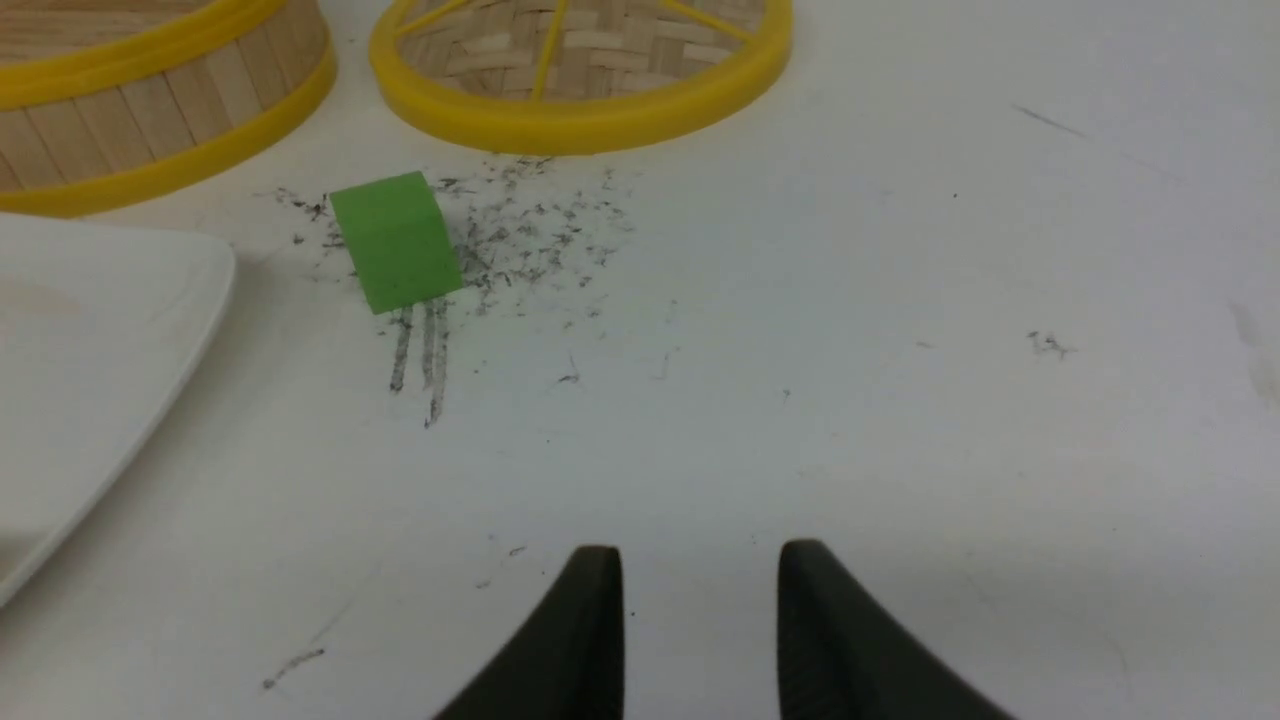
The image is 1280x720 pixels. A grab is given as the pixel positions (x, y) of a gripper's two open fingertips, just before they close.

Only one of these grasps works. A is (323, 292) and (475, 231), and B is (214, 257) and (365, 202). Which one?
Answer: A

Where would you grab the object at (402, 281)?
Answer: [[326, 284], [475, 240]]

